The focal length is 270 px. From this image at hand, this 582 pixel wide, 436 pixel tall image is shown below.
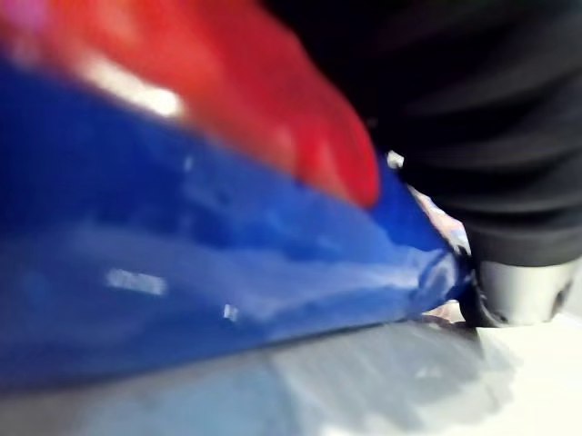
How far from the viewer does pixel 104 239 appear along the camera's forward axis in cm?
6.6

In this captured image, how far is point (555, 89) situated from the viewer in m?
0.075

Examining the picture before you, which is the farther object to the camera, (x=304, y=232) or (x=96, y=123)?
(x=304, y=232)

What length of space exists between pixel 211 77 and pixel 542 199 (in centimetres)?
12.2

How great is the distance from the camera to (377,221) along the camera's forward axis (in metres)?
0.087

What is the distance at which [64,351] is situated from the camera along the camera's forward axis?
73 millimetres

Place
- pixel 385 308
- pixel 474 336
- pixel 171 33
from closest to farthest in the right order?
pixel 171 33
pixel 385 308
pixel 474 336

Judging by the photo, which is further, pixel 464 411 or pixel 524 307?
pixel 524 307

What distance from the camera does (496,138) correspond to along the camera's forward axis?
0.086 m

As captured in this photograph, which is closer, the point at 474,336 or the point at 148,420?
the point at 148,420

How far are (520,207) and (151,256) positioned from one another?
0.132m

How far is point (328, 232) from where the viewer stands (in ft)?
0.277

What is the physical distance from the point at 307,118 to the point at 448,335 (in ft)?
0.538

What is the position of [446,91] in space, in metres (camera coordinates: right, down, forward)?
(0.038, -0.035, 0.072)

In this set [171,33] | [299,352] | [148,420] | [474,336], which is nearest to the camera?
[171,33]

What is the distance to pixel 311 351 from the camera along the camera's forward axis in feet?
0.388

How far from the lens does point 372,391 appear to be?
0.115 meters

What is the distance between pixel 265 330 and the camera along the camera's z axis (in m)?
0.108

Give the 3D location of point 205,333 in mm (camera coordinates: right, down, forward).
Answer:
(-32, 37, 94)

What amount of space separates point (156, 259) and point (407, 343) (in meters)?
0.136

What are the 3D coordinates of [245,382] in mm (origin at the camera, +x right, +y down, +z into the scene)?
(-18, 51, 91)

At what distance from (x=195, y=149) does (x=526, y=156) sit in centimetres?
10.3

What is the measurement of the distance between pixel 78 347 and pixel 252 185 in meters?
0.064
